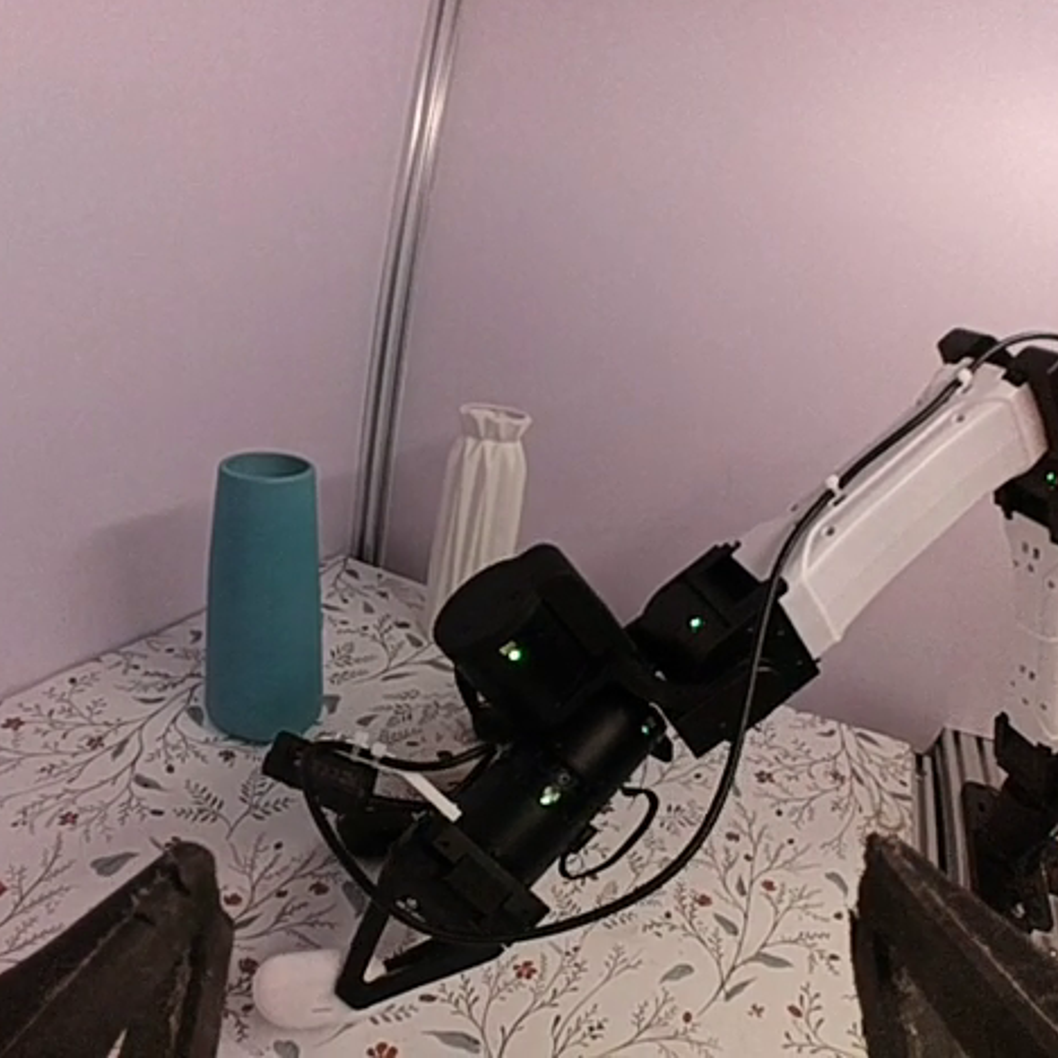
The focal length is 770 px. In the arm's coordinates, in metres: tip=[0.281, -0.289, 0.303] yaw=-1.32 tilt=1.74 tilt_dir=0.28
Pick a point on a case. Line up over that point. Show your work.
Case: at (292, 991)
Going straight down, the gripper lands: below the image
Error right in the image ≈ -0.076 m
Error up in the image ≈ 0.151 m
Image right, in the arm's axes = (cos(yaw), sin(yaw)) = (cos(-1.32), sin(-1.32)) = (0.248, -0.969)
Image up, in the arm's axes = (-sin(yaw), cos(yaw)) = (0.969, 0.248)
Move = error right × image right + error up × image up = -0.076 × (0.248, -0.969) + 0.151 × (0.969, 0.248) = (0.127, 0.111) m
Goal = tip + move = (0.281, -0.289) + (0.127, 0.111) = (0.408, -0.178) m
Distance to move = √(0.127² + 0.111²) = 0.169 m
Lined up already (within 0.02 m)? 0.169 ≥ 0.02, so no
